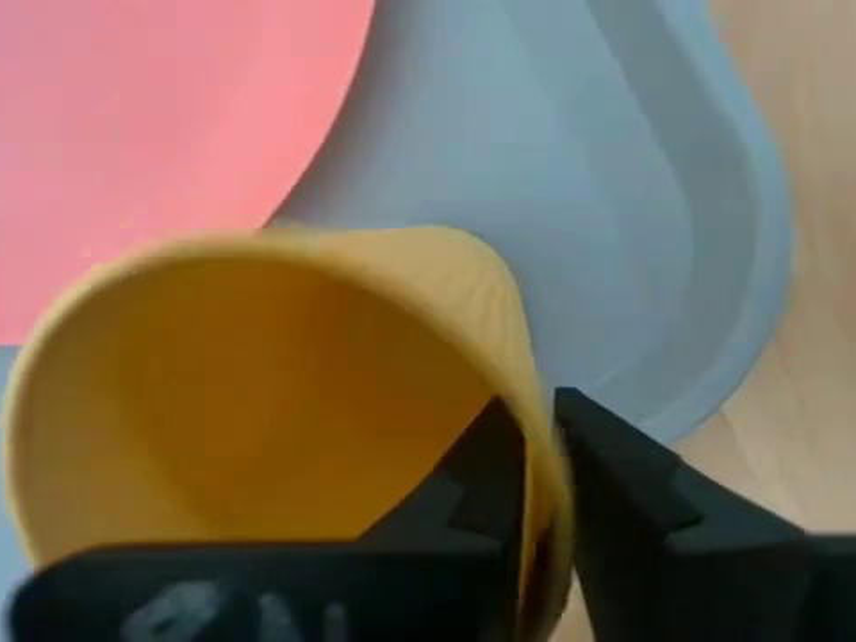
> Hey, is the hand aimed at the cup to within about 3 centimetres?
No
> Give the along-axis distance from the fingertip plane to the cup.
About 1.6 centimetres
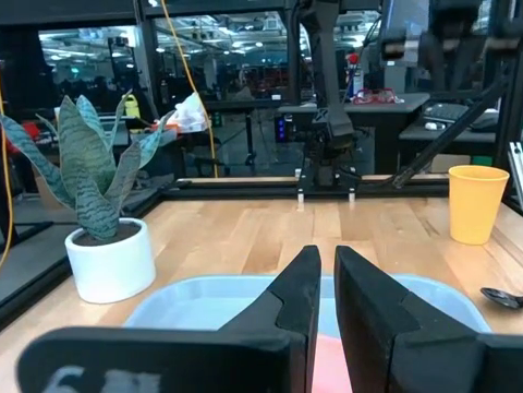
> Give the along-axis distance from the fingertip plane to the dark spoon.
About 23.3 centimetres
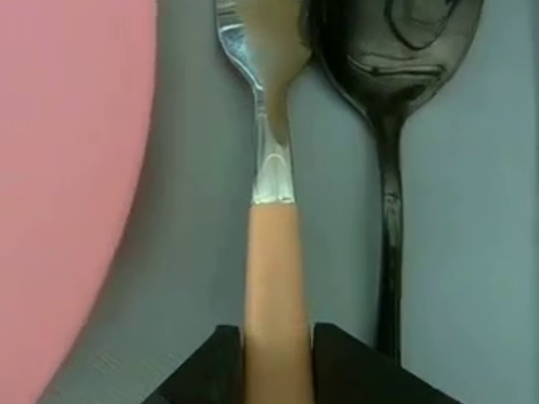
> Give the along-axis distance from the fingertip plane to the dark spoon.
About 2.8 centimetres
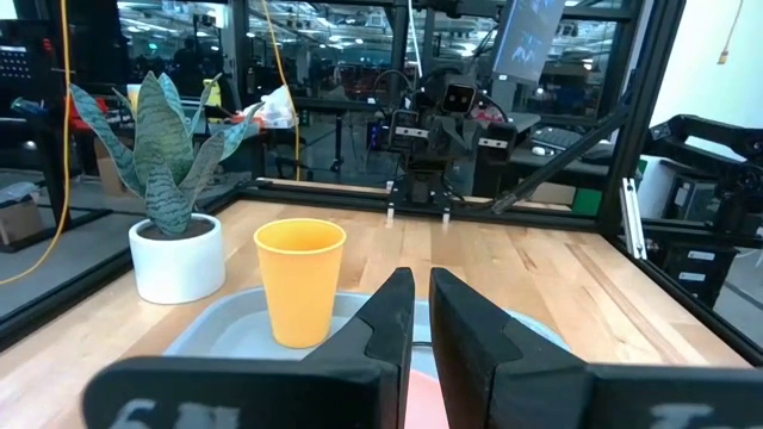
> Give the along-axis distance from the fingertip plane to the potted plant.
About 28.6 centimetres
